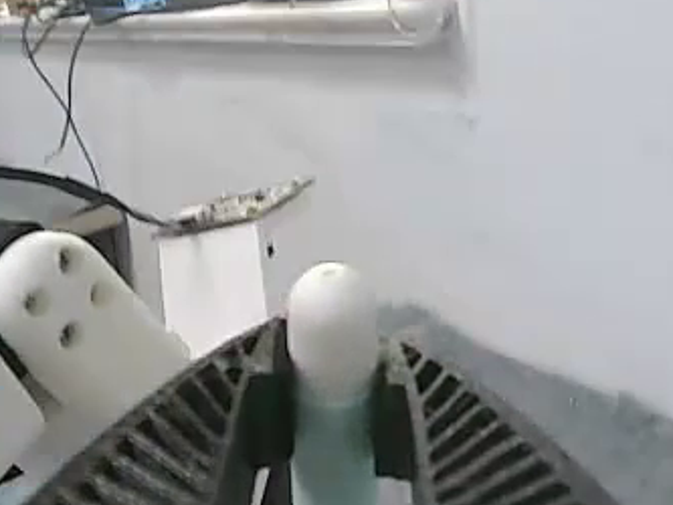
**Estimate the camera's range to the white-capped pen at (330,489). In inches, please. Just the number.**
5.1

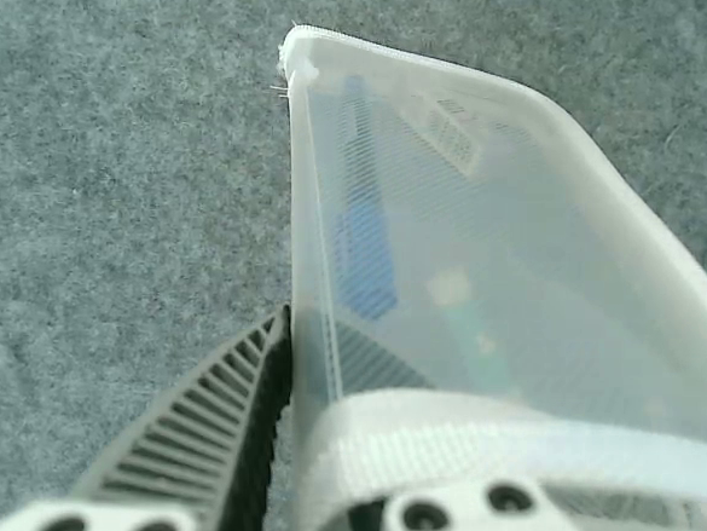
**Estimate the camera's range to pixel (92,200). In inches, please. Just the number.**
8.8

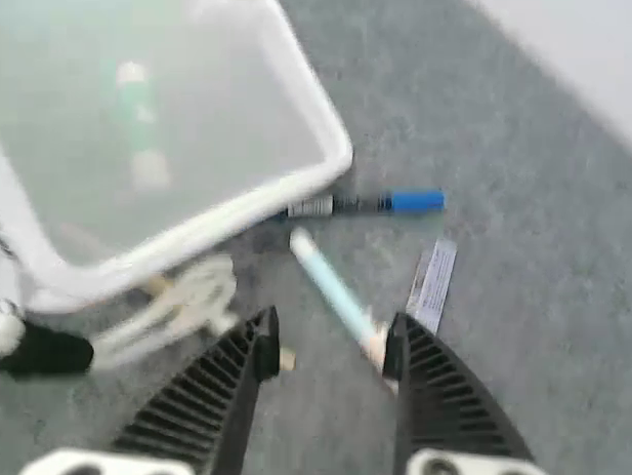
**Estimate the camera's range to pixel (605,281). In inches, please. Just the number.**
12.7

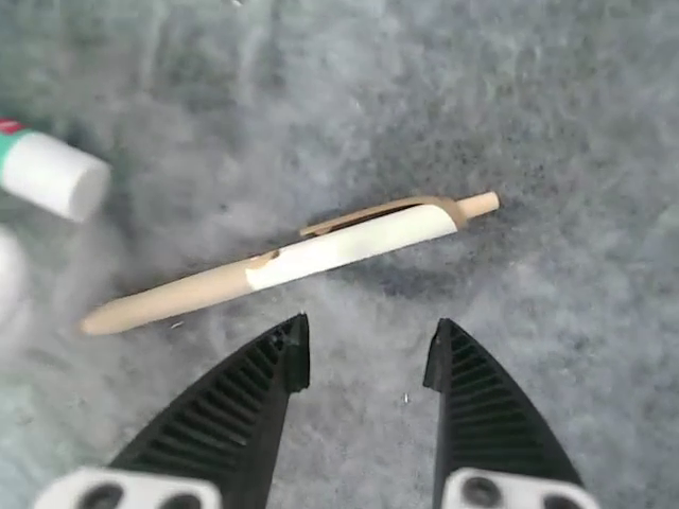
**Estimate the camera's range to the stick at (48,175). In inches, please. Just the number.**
5.8

